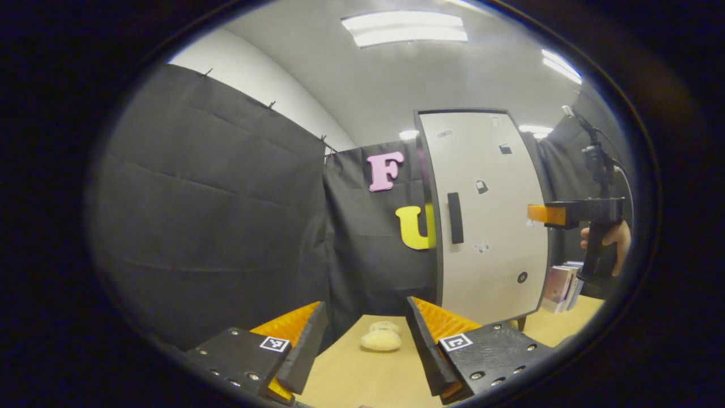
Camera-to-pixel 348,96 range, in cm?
207.9 centimetres

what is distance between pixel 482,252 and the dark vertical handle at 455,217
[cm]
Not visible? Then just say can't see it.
13.9 centimetres

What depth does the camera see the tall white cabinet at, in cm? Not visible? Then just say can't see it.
41.7 centimetres

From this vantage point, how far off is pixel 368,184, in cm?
131.6 centimetres

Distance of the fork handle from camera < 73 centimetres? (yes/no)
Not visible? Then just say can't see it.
can't see it

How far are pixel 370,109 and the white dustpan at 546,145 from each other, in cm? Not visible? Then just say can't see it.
can't see it

